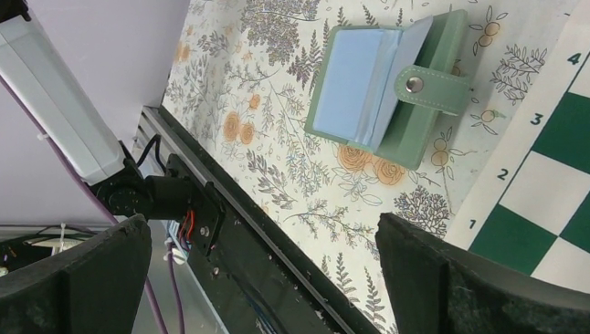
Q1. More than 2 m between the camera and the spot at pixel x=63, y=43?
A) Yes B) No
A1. B

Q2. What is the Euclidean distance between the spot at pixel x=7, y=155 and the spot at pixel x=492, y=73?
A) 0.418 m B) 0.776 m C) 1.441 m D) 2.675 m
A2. B

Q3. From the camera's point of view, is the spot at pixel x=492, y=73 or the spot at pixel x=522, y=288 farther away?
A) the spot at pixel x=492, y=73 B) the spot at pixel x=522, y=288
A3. A

